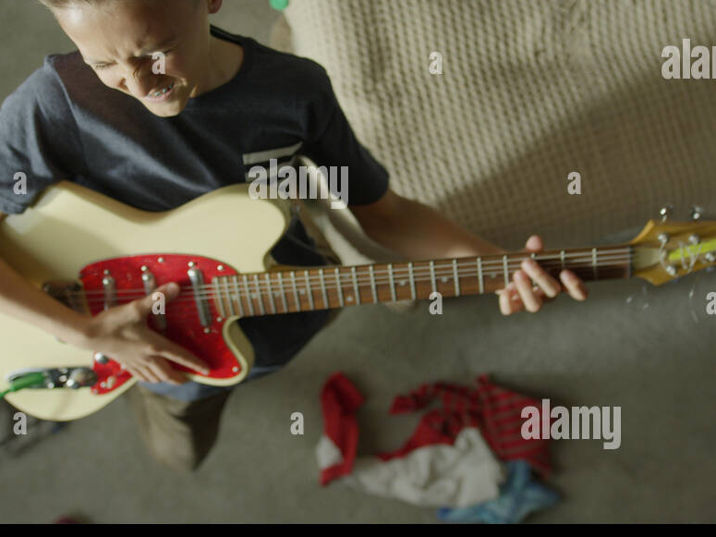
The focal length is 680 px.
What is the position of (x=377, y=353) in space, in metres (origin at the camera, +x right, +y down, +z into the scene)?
(0.04, 0.19, 1.54)

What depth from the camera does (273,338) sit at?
3.38 ft

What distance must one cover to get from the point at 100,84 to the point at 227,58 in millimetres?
144

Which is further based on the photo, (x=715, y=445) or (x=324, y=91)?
(x=715, y=445)

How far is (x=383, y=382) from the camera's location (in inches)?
60.9

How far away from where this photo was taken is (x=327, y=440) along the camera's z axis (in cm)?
148

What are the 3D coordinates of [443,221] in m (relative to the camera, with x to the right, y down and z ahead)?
(0.12, -0.07, 0.99)

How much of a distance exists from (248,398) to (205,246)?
0.69 meters

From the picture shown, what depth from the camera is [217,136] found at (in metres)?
0.78

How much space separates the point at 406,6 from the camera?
3.73ft

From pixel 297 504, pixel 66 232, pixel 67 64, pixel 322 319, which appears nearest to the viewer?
pixel 67 64

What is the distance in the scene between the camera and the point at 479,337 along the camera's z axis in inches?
61.7

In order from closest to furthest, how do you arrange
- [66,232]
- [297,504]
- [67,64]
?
[67,64] < [66,232] < [297,504]

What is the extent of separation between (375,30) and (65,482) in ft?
3.64

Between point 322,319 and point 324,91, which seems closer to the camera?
point 324,91

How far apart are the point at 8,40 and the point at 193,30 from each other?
64 cm

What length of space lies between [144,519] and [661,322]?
3.91 ft

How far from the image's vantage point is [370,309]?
5.02 feet

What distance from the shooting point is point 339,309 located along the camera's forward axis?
107 centimetres

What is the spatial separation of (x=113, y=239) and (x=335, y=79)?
0.47 meters

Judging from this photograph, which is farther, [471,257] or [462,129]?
[462,129]

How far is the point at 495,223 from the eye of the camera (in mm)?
1184

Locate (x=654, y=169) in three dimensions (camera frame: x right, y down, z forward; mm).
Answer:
(511, -173, 1224)
